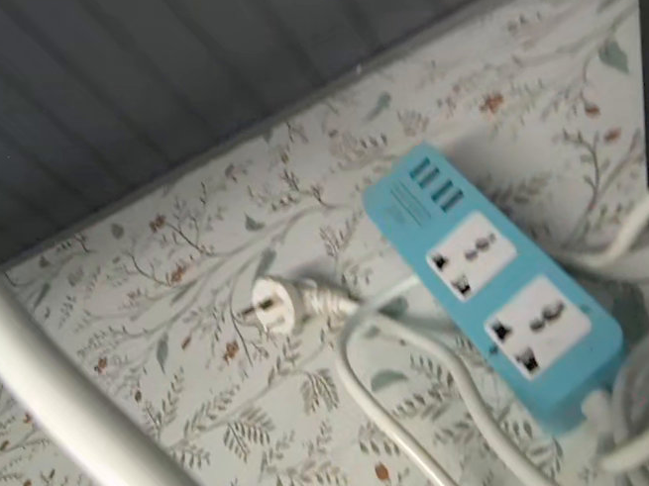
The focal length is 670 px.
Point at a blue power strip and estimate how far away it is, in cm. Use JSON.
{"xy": [534, 321], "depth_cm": 28.6}
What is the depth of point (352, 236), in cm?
42.6
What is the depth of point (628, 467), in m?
0.221
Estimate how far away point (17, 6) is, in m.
0.516
